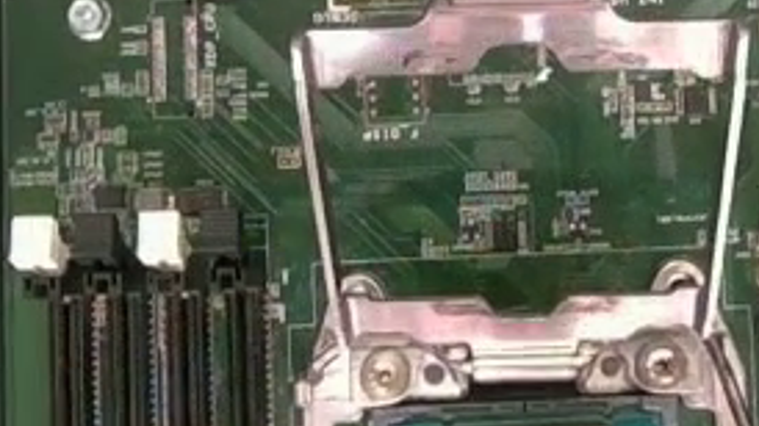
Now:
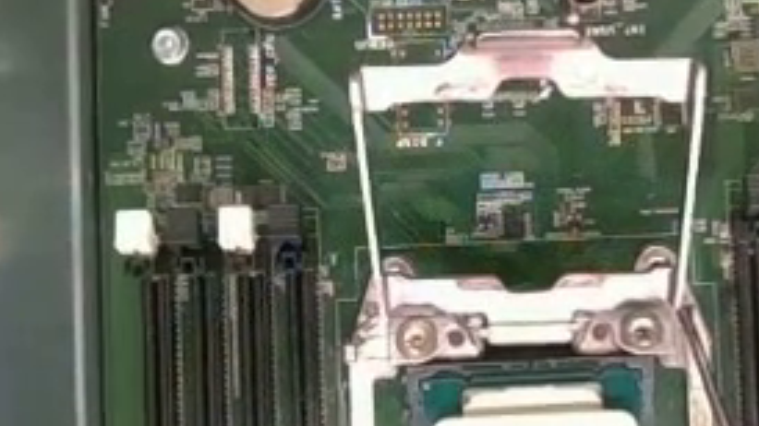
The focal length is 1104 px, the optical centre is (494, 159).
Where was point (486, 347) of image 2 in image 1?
[470, 384]
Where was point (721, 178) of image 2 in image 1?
[756, 179]
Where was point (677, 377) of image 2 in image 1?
[705, 422]
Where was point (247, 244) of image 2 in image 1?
[175, 258]
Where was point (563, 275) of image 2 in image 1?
[565, 296]
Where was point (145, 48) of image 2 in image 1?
[59, 21]
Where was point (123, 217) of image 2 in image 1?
[20, 224]
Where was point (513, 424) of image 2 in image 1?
out of view
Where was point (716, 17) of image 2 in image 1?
out of view
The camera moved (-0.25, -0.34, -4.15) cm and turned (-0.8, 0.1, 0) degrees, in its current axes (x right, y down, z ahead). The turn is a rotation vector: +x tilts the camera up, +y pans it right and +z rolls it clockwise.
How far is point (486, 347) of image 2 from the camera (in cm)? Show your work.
In image 1: (470, 384)
Lens distortion: small
Without the rotation = (470, 384) rotated by (0.8, -0.1, 0) degrees = (468, 368)
Shift in y = 368 - 347 = 21 px
Pixels from centre = 368 - 159 = 209 px
Depth = (focal length * move down - pixels from centre * move ahead) / shift = (1104 * (-0.34) - 209 * (-4.15)) / 21 = (-375.36 - (-867.35)) / 21 = 491.99 / 21 = 23.4 cm
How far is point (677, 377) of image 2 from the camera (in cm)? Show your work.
In image 1: (705, 422)
Lens distortion: small
Without the rotation = (705, 422) rotated by (0.8, -0.1, 0) degrees = (702, 406)
Shift in y = 406 - 377 = 29 px
Pixels from centre = 406 - 159 = 247 px
Depth = (focal length * move down - pixels from centre * move ahead) / shift = (1104 * (-0.34) - 247 * (-4.15)) / 29 = (-375.36 - (-1025.05)) / 29 = 649.69 / 29 = 22.4 cm
